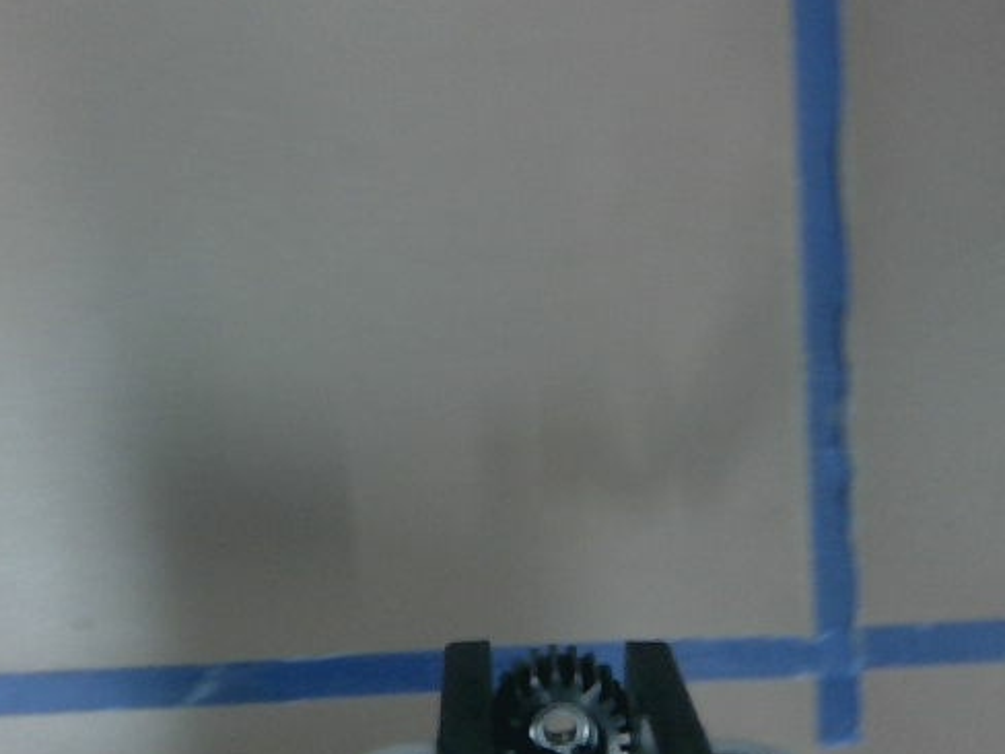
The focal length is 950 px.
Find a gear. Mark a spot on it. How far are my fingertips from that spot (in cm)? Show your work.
Where the fingertips would meet: at (557, 700), depth: about 16.0 cm
Gear: at (563, 705), depth: about 13.8 cm
Ahead = object depth - fingertip depth = 13.8 - 16.0 = -2.2 cm
Right of the fingertips: about -0.1 cm
Down from the fingertips: about -0.7 cm
Total distance = sqrt(ahead^2 + right^2 + down^2) = sqrt((-2.2)^2 + (-0.1)^2 + (-0.7)^2) = 2.3 cm
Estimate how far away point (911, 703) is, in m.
0.228
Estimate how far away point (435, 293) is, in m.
0.215
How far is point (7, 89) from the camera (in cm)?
21.0
